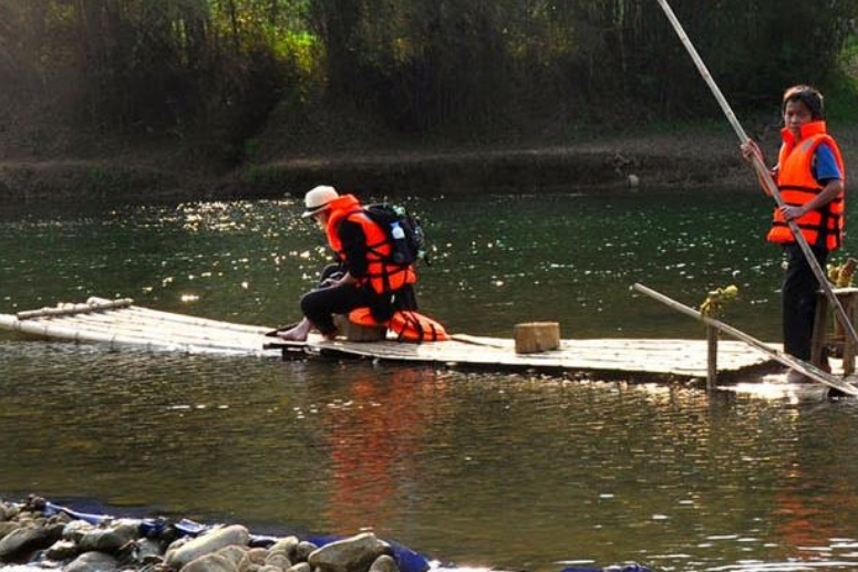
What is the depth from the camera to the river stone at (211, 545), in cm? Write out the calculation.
Opposite edges: (164, 563), (247, 530)
True size across the line of sight: about 39.0 cm
Apparent size = sqrt((247 - 164)^2 + (563 - 530)^2) = 89 px
Focal length: about 3930 px
Depth = focal length * true size / apparent size = 3930 * 39.0 / 89 = 1722.1 cm
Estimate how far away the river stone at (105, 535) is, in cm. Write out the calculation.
Opposite edges: (80, 546), (139, 527)
True size across the line of sight: about 27.8 cm
Apparent size = sqrt((139 - 80)^2 + (546 - 527)^2) = 62 px
Depth = focal length * true size / apparent size = 3930 * 27.8 / 62 = 1762.2 cm
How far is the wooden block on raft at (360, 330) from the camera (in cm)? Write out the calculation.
Opposite edges: (335, 322), (386, 333)
True size across the line of sight: about 36.9 cm
Apparent size = sqrt((386 - 335)^2 + (333 - 322)^2) = 52 px
Depth = focal length * true size / apparent size = 3930 * 36.9 / 52 = 2788.8 cm
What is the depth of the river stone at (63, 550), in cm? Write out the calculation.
Opposite edges: (43, 560), (76, 543)
True size across the line of sight: about 16.7 cm
Apparent size = sqrt((76 - 43)^2 + (560 - 543)^2) = 37 px
Depth = focal length * true size / apparent size = 3930 * 16.7 / 37 = 1773.8 cm
